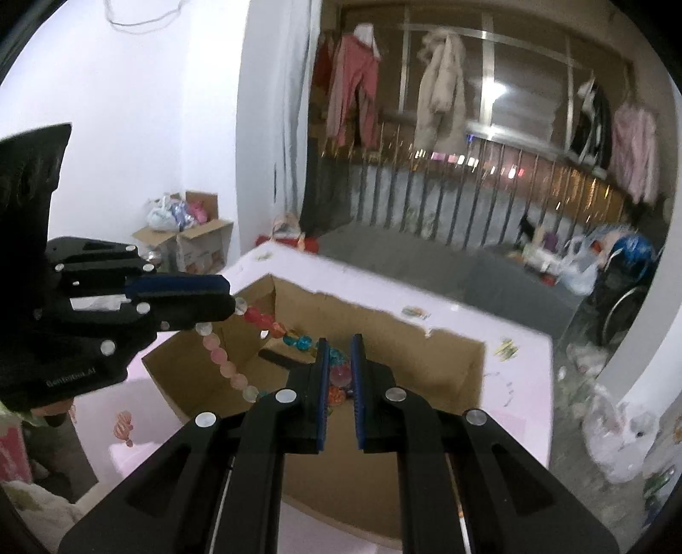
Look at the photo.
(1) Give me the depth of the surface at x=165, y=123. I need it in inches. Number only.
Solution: 43
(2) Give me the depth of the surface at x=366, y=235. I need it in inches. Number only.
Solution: 89
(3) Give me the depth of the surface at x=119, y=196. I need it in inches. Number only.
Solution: 41
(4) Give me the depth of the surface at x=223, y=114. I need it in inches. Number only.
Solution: 40
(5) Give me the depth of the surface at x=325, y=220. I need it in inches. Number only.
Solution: 89
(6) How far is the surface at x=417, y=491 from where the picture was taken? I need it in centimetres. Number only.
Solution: 4
